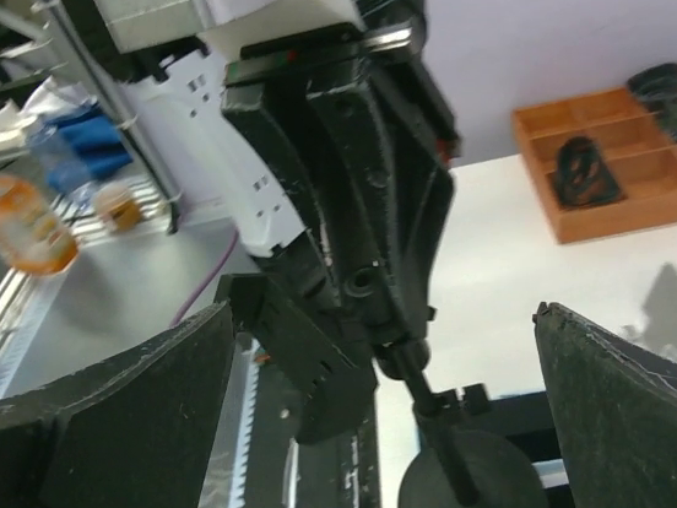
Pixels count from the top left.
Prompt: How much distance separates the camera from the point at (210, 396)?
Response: about 13.2 centimetres

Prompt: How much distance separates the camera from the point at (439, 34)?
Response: about 73.0 centimetres

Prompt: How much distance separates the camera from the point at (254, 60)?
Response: about 20.3 centimetres

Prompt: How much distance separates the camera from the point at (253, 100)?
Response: about 19.7 centimetres

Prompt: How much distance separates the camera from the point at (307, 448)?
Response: about 54.7 centimetres

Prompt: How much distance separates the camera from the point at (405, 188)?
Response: about 23.2 centimetres

